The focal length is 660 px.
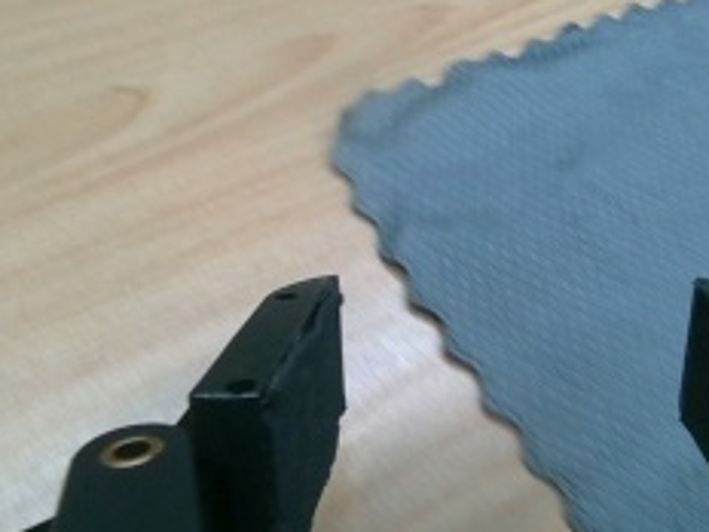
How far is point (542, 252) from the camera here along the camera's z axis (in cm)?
14.6

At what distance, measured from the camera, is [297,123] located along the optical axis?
16.5cm

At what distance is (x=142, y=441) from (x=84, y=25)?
0.470 feet

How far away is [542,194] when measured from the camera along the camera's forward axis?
0.16 meters

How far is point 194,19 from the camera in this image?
0.18 meters

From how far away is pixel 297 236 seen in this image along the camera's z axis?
146 mm

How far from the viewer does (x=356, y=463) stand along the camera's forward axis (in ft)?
0.39

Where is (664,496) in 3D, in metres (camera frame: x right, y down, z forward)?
(0.058, 0.043, 0.116)

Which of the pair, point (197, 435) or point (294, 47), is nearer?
point (197, 435)

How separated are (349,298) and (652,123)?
99mm

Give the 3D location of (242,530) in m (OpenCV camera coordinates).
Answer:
(-0.012, 0.029, 0.072)

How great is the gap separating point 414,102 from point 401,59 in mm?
16

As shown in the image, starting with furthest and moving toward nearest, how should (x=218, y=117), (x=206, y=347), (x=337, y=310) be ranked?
(x=218, y=117) → (x=206, y=347) → (x=337, y=310)

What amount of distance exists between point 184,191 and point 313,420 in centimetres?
8.3

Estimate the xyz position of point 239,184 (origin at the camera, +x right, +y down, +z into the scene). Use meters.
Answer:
(-0.025, -0.018, 0.154)

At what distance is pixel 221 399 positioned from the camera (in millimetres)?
70

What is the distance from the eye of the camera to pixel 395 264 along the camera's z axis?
143mm

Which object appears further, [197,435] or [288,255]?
[288,255]

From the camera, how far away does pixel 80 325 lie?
0.13m

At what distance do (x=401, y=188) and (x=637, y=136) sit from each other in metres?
0.07

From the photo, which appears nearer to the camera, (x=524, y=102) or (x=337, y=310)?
(x=337, y=310)

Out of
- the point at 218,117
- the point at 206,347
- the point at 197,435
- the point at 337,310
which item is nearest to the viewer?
the point at 197,435
